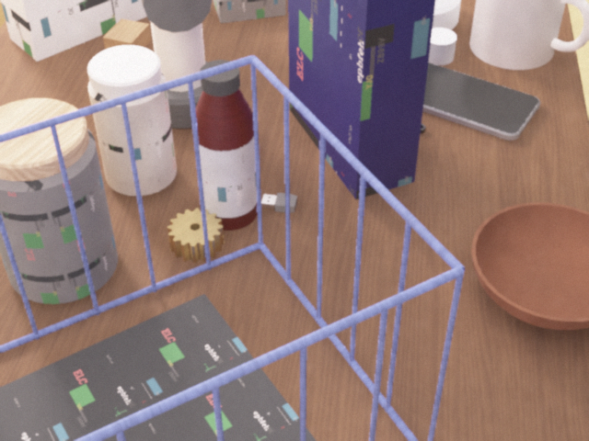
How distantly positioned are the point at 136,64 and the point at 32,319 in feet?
0.72

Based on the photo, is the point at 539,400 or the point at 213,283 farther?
the point at 213,283

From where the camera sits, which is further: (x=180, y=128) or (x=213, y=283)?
(x=180, y=128)

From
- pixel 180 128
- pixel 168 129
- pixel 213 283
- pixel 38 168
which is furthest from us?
pixel 180 128

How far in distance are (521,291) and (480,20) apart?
1.137 ft

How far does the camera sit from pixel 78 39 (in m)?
0.97

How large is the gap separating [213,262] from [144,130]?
0.12m

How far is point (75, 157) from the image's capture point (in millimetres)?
620

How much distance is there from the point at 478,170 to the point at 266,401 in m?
0.33

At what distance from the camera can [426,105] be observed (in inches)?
34.36

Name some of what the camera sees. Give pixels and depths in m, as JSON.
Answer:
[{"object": "phone", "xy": [478, 103], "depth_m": 0.875}, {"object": "bowl", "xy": [537, 263], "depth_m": 0.722}]

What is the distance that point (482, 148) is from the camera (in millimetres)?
836

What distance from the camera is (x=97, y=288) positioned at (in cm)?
69.9

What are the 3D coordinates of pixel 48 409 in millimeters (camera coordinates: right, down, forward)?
(-163, 125, 590)

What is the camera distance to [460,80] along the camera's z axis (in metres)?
0.90

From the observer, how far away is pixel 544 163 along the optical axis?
2.691 ft

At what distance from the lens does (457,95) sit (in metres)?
0.89

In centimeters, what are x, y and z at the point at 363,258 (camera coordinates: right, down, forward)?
(5.6, 3.1, 73.2)
